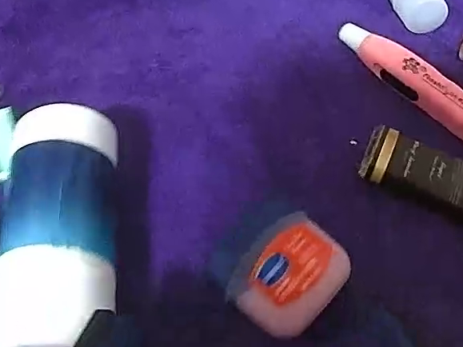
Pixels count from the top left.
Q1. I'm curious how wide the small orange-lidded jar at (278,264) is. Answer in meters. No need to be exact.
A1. 0.03 m

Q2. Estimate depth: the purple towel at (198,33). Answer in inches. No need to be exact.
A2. 8 in

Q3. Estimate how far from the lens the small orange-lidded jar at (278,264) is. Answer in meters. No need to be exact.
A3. 0.14 m

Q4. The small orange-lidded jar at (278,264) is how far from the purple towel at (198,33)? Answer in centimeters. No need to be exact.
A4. 12 cm

